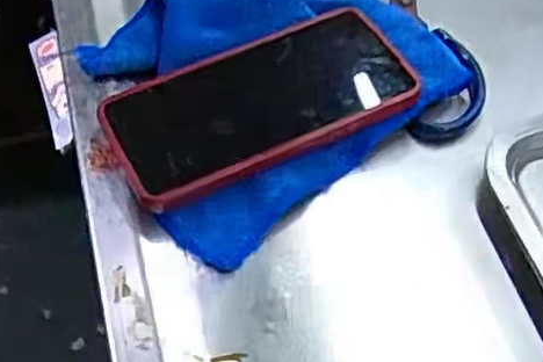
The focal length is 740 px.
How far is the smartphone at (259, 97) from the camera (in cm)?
40.4
